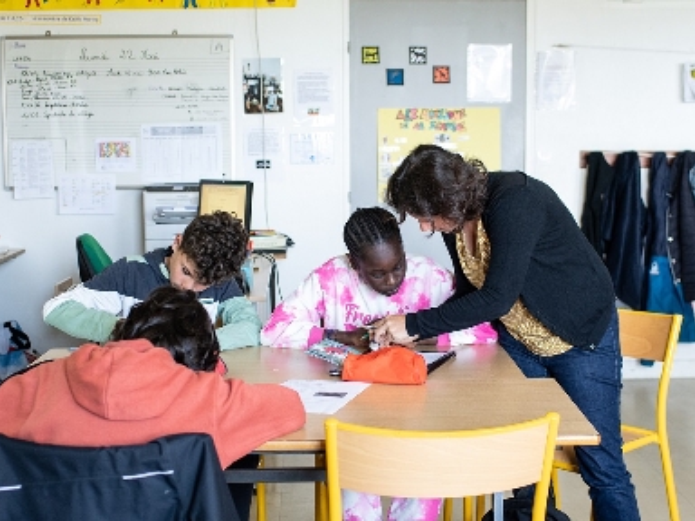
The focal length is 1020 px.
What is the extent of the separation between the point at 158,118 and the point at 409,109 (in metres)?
1.27

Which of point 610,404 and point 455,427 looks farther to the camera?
point 610,404

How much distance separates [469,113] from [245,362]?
295 centimetres

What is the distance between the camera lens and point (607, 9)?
513 cm

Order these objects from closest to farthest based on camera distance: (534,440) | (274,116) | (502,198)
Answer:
(534,440) < (502,198) < (274,116)

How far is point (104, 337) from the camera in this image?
263cm

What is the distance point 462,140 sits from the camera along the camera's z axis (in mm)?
5187

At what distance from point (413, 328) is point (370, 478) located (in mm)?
757

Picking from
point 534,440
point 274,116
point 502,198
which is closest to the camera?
point 534,440

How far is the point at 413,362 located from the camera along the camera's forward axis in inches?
90.8

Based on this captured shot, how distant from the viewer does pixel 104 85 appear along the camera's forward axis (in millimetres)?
5107

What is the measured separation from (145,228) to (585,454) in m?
3.03

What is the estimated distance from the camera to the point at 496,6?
5.12 meters

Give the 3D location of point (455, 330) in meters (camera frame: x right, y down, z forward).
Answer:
(0.26, 0.17, 2.44)

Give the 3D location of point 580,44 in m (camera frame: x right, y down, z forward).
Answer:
(1.18, -1.10, 5.16)

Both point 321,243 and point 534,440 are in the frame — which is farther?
point 321,243

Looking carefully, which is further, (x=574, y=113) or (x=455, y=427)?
(x=574, y=113)

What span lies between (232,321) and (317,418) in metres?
0.79

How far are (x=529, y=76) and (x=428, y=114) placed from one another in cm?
55

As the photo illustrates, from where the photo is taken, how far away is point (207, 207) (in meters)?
4.65

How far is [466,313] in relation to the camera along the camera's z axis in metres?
2.38

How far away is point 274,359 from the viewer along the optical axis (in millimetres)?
2586

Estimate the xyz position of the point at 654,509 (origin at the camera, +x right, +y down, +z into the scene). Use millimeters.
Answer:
(1026, 833, 3401)
